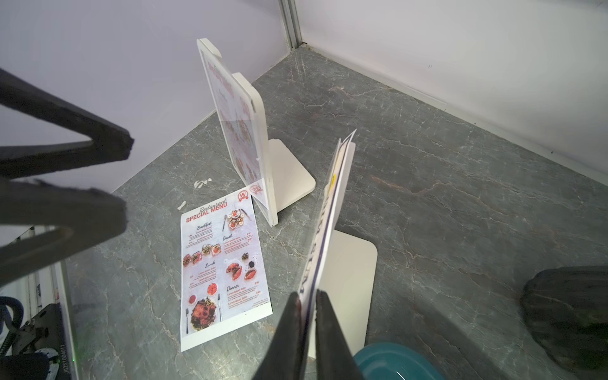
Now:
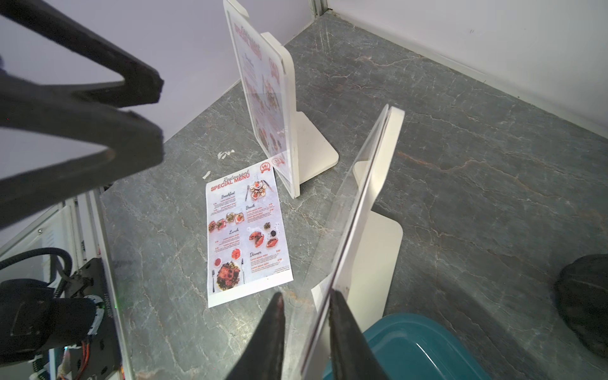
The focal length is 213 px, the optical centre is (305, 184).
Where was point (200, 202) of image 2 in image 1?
[175, 234]
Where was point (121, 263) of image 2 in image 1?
[83, 307]
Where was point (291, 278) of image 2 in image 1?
[270, 312]
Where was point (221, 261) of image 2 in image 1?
[196, 298]
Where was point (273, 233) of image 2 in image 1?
[251, 264]
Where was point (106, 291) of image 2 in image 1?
[63, 341]
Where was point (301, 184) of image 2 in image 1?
[279, 212]
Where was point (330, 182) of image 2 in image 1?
[308, 208]
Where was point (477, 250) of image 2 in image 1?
[449, 270]
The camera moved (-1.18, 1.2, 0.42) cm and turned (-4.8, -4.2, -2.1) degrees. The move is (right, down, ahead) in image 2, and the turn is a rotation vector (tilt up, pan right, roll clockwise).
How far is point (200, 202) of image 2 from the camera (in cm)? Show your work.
Match in image 1: (175, 234)
Lens distortion: small
Without the rotation = (175, 234) rotated by (4.8, 4.2, 2.1) degrees = (196, 210)
Parallax in y = 210 - 202 = 8 px, too small to triangulate
Depth ≈ 40.9 cm
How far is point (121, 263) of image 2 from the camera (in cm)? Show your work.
Match in image 1: (83, 307)
Lens distortion: small, but non-square pixels can throw off triangulation
Depth ≈ 39.8 cm
